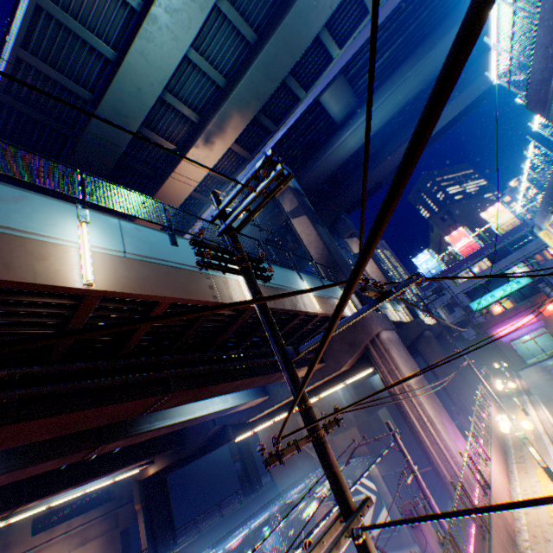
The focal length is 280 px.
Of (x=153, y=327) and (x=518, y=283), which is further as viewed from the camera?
(x=518, y=283)

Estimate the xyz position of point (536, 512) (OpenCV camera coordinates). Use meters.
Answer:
(8.37, 7.62, 8.91)

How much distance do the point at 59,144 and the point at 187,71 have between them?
354 inches

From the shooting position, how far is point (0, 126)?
15.2 metres

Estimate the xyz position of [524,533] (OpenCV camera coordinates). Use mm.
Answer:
(7435, 7721, 8305)

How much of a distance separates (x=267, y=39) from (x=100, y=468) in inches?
1195

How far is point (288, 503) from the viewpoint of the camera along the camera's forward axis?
19922mm

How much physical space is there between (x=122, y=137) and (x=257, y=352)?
48.9 ft

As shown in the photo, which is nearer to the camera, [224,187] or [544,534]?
[544,534]

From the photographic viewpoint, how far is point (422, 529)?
10.1 m

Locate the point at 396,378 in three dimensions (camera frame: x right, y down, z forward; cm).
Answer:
(693, 593, 1602)

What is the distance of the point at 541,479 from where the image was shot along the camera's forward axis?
34.4 ft

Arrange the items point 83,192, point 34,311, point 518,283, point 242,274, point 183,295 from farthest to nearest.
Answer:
point 518,283
point 83,192
point 183,295
point 34,311
point 242,274

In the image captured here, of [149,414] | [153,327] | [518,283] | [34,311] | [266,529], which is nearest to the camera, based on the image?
[34,311]

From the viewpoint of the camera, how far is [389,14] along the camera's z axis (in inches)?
762

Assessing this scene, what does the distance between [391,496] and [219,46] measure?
35796 mm

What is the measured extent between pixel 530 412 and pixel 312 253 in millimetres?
17610

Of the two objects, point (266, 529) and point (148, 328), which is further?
point (266, 529)

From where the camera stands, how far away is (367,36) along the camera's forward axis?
20.2 meters

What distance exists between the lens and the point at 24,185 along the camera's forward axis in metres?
18.0

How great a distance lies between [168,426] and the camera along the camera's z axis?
47.7 feet

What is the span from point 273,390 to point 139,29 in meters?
22.3

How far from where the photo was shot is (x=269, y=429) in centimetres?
3219
